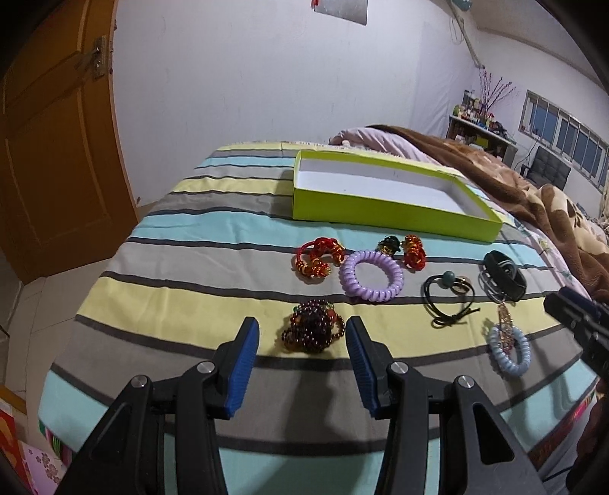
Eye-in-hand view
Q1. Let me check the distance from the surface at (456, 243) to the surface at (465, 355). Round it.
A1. 0.15 m

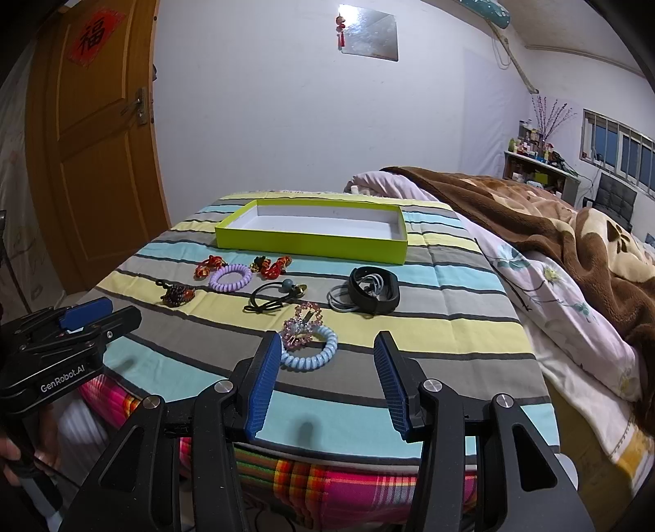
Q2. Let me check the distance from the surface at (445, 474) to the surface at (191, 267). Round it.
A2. 0.36 m

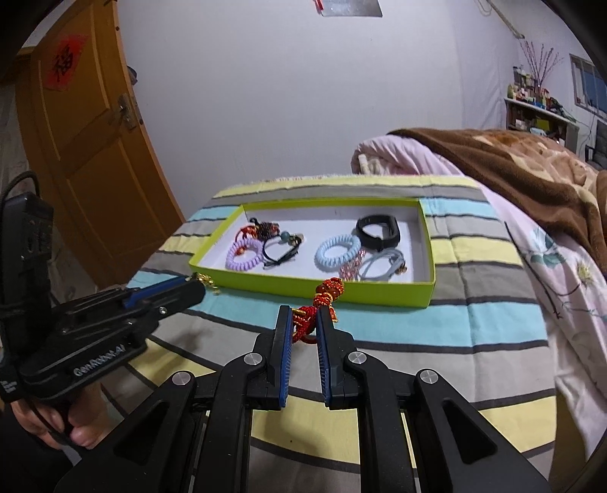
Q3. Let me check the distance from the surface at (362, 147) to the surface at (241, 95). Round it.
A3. 0.80 m

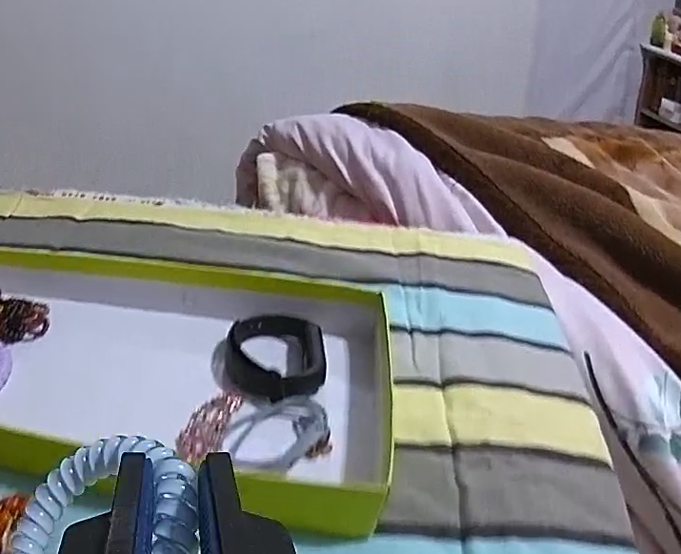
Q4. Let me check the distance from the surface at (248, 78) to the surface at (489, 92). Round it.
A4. 0.80 m

